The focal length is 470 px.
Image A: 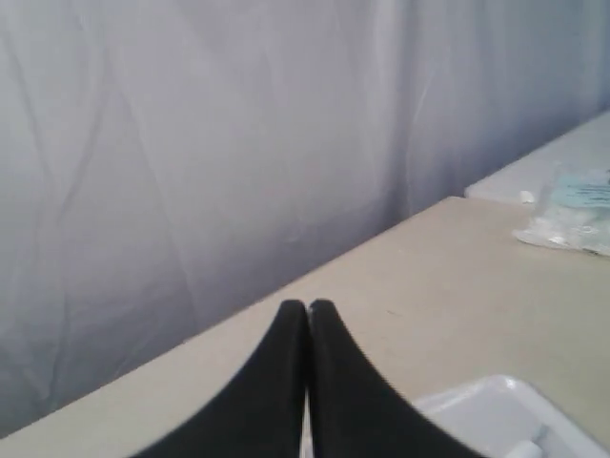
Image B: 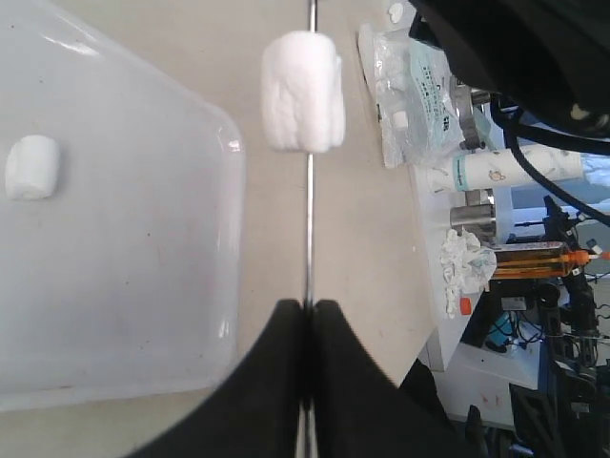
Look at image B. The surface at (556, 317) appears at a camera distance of 1325 mm.
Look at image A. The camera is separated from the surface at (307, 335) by 96 mm.
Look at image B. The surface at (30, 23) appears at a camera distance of 242 mm.
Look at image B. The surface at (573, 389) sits 1446 mm from the camera.
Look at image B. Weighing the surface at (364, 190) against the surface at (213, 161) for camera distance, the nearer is the surface at (213, 161).
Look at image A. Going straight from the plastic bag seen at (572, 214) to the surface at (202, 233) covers 641 mm.
